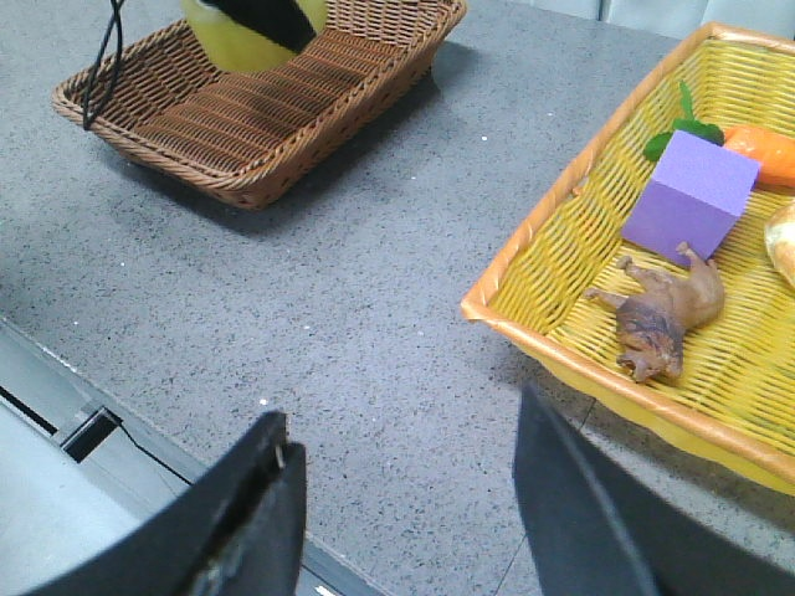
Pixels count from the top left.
(1) Please identify whether the toy lion or the purple block at (x=690, y=191) is closer to the gripper's fingertips.
Solution: The toy lion
(2) Does the carrot have to shift right or left so it's in the horizontal middle of the photo?
Solution: Left
(3) For a robot that picked up the carrot, which way would it carry it to reach the roll, left or right in the frame?
Solution: Left
